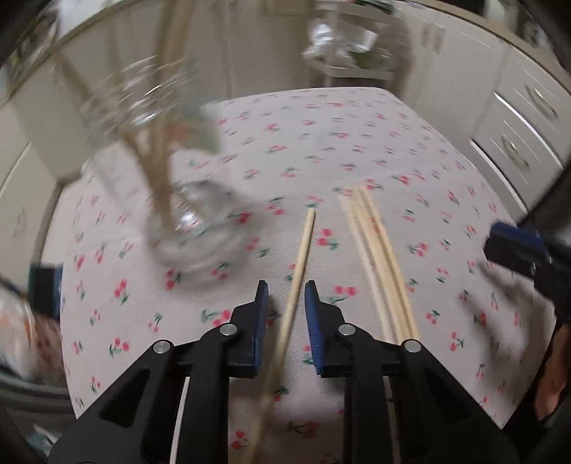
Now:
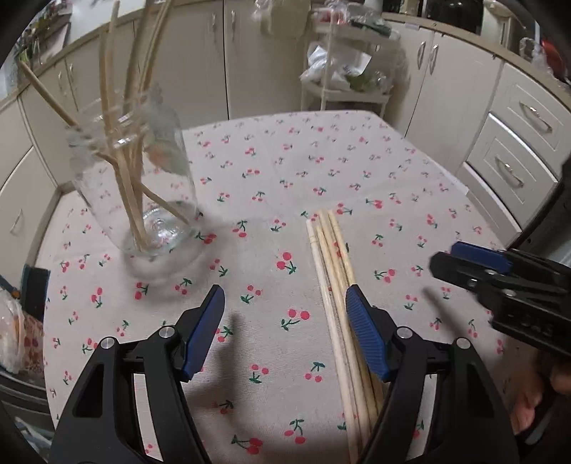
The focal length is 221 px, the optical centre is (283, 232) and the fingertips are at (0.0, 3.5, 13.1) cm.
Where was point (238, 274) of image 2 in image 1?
[279, 253]
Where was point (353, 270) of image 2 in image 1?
[392, 245]
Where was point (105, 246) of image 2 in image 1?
[125, 234]
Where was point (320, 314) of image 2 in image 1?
[367, 289]
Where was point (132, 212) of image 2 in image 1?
[156, 194]
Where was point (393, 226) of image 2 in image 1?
[420, 202]
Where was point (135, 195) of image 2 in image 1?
[159, 175]
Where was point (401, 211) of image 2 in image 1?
[426, 188]
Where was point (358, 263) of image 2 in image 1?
[394, 238]
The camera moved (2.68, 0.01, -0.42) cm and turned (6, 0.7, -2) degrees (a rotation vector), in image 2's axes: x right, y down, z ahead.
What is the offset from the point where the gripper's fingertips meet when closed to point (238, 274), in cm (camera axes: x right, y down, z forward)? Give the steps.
In image 1: (279, 253)
Lens distortion: small
Corrected for the turn = (279, 253) rotated by (-6, -0.7, 2) degrees = (275, 276)
Disparity in x = 275 - 238 = 37 px
Pixels from centre = 275 - 283 = -8 px
Depth = (focal length * move right - pixels from centre * move ahead) / disparity = (221 * 2.68 - (-8) * (-0.42)) / 37 = (592.28 - 3.36) / 37 = 588.92 / 37 = 15.9 cm
Right of the camera ~ -3.4 cm
Down from the camera ~ 3.1 cm
Offset = (right, down, depth) - fingertips = (-3.4, 3.1, 15.9) - (0.0, 3.5, 13.1) = (-3.4, -0.4, 2.8) cm
Between the fingers? no
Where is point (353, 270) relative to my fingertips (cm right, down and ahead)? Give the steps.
In image 1: (392, 245)
Lens distortion: too large to triangulate
Depth ~ 15.7 cm
Right of the camera ~ 5.2 cm
Down from the camera ~ 2.9 cm
Offset = (right, down, depth) - fingertips = (5.2, 2.9, 15.7) - (0.0, 3.5, 13.1) = (5.2, -0.6, 2.6) cm
Between the fingers? no
